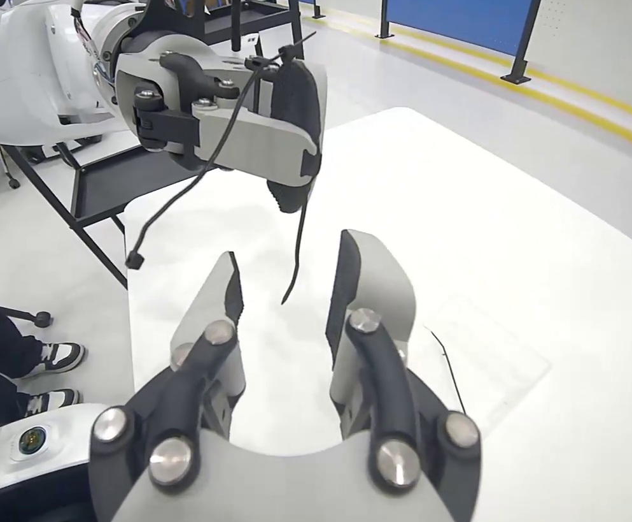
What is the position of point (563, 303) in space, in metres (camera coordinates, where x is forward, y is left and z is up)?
(0.336, -0.261, -0.046)

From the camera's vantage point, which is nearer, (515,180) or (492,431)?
(492,431)

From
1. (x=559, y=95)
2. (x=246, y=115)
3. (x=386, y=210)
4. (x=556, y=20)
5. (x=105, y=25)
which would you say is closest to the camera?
(x=246, y=115)

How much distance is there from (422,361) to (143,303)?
320 mm

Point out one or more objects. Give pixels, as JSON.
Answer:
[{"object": "head end dangling", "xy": [137, 261]}, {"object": "black zip tie", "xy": [228, 124]}, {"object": "clear plastic sheet", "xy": [491, 362]}]

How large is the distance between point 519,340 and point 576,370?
0.05 m

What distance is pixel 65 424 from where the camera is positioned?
18.91 inches

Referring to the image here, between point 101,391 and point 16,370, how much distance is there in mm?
235

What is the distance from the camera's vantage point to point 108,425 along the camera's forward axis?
0.07 metres

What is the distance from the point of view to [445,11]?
205.0 cm

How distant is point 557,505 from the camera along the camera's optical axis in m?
0.24

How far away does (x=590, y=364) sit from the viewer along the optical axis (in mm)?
296

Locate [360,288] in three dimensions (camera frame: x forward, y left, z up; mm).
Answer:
(89, -12, -8)

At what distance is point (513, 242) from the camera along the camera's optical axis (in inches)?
15.41

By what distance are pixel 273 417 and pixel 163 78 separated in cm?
27.6

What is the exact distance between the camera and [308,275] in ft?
1.25

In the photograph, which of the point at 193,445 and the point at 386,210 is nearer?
the point at 193,445

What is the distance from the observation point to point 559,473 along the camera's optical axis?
0.812 feet
